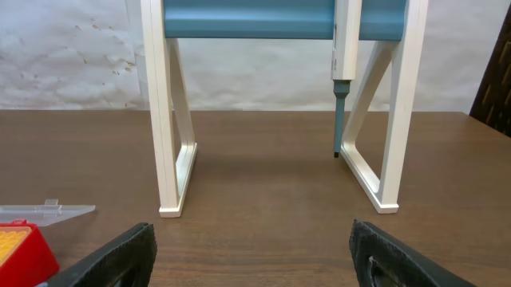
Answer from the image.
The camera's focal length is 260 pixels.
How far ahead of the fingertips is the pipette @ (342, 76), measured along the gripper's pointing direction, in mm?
185 mm
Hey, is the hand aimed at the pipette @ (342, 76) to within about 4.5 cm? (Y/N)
N
